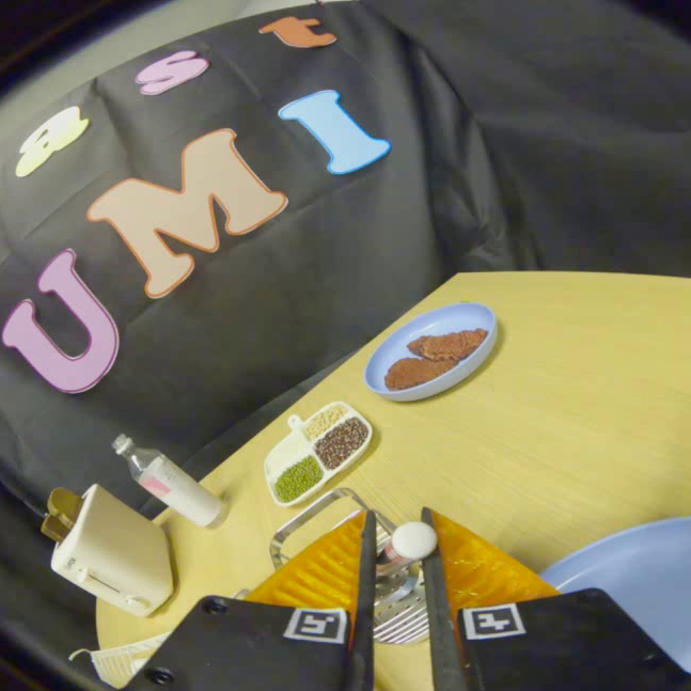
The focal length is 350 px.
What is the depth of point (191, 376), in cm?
67.5
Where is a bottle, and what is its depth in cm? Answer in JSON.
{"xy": [157, 472], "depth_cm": 37.4}
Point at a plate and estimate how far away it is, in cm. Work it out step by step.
Pixel: (465, 315)
Edge pixels: (367, 385), (495, 321)
Size in the image = √((495 - 367)² + (385 - 321)²) = 143 px
Physical size ≈ 21.9 cm
Depth = focal length · physical size / size in the image = 350 · 21.9 / 143 = 53.6 cm
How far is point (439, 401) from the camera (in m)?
0.431
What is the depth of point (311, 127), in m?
0.577
